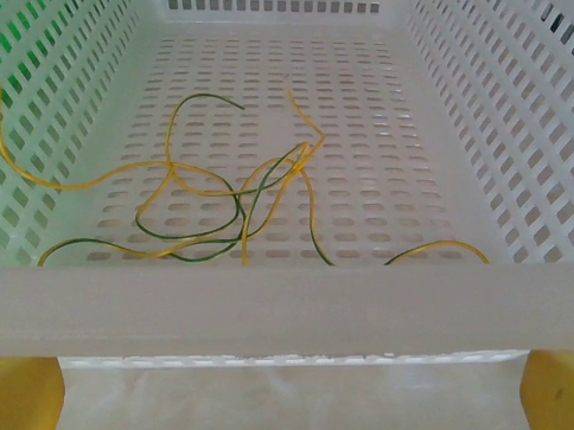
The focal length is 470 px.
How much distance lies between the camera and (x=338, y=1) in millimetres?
341

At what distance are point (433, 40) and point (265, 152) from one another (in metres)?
0.133

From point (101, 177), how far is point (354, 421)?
0.541ft

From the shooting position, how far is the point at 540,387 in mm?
90

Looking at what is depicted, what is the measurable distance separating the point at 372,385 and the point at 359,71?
214mm

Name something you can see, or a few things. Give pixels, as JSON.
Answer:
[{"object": "white basket", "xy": [292, 305]}]

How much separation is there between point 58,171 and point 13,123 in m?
0.031

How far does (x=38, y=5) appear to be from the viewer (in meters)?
0.228

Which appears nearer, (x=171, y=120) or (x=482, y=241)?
(x=482, y=241)

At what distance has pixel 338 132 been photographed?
0.881ft

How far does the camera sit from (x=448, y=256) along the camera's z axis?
0.204 meters

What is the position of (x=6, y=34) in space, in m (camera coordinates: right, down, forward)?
(-0.125, -0.081, 0.205)

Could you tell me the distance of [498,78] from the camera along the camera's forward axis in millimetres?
212

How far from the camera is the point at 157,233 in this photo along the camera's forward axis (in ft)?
0.694

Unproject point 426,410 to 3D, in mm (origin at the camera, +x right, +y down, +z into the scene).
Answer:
(51, 71, 171)

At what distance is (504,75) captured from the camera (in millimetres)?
207

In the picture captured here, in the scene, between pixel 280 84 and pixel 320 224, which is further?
pixel 280 84

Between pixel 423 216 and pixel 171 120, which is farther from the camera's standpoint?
pixel 171 120
